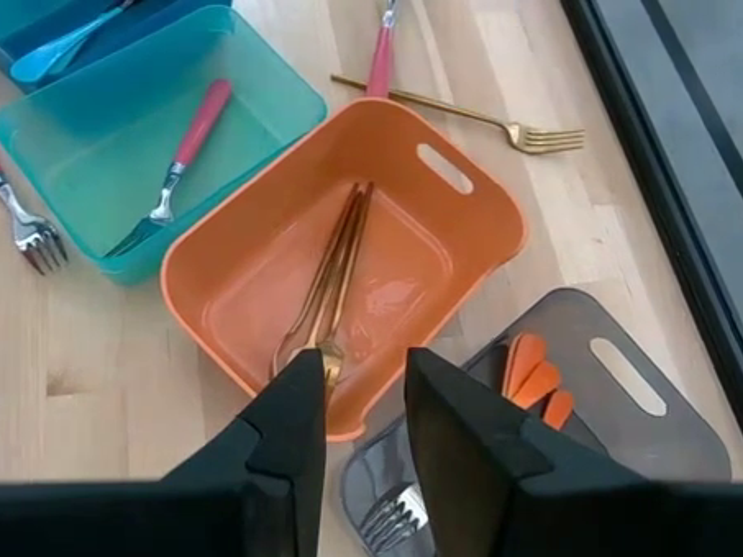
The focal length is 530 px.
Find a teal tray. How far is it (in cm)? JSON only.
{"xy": [89, 133], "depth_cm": 38.6}
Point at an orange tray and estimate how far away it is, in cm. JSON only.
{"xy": [443, 231], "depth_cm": 38.9}
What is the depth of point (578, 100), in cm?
48.1
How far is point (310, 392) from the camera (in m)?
0.084
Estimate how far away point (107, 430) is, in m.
0.326
